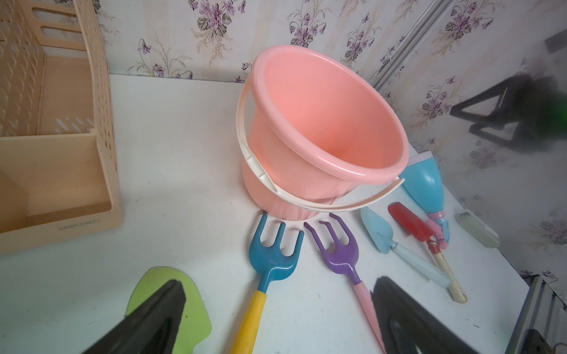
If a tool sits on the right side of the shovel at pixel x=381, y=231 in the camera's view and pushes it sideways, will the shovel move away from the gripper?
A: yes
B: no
B
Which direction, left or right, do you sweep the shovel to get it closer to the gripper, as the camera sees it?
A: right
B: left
B
